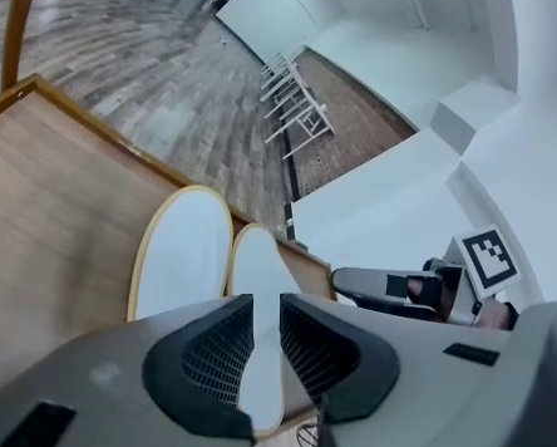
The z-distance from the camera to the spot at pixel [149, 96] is 100 cm.
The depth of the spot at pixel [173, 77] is 128 cm.
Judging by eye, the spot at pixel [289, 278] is 31 cm from the camera.
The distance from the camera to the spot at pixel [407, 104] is 147 cm.
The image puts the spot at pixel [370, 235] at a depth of 144 cm.
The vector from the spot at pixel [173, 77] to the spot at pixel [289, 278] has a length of 195 cm.
